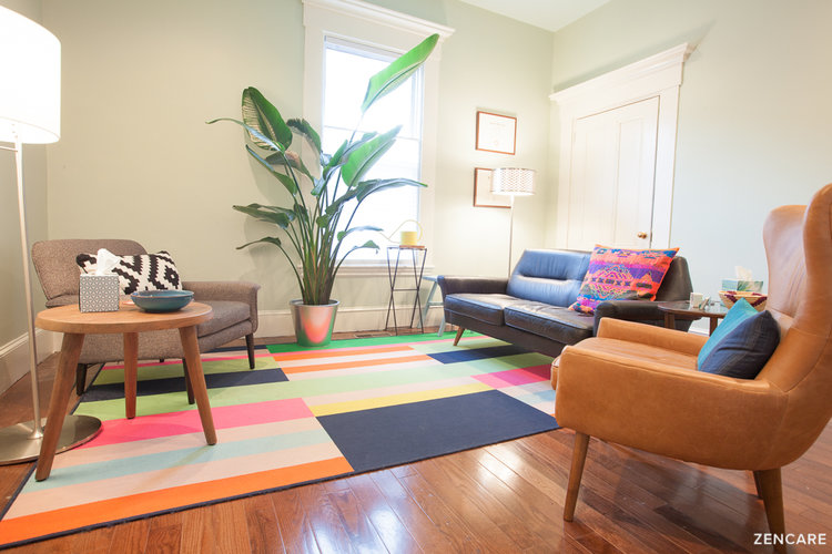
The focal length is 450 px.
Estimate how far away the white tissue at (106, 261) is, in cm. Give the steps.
Edge pixels: (105, 248), (105, 275)
Actual size ≈ 9.9 cm
Apparent size = 275 − 248 = 27 px
Distance from the camera = focal length × actual size / apparent size = 450 × 9.9 / 27 = 165.0 cm
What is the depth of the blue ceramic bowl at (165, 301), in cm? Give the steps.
Edge pixels: (131, 299), (193, 298)
Actual size ≈ 22.4 cm
Apparent size = √((193 − 131)² + (299 − 298)²) = 62 px
Distance from the camera = focal length × actual size / apparent size = 450 × 22.4 / 62 = 162.6 cm
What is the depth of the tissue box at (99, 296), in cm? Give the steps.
Edge pixels: (78, 293), (119, 293)
Actual size ≈ 14.6 cm
Apparent size = 119 − 78 = 41 px
Distance from the camera = focal length × actual size / apparent size = 450 × 14.6 / 41 = 160.2 cm
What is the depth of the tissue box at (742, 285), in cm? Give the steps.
Edge pixels: (721, 284), (763, 286)
Actual size ≈ 19.2 cm
Apparent size = √((763 − 721)² + (286 − 284)²) = 42 px
Distance from the camera = focal length × actual size / apparent size = 450 × 19.2 / 42 = 205.7 cm
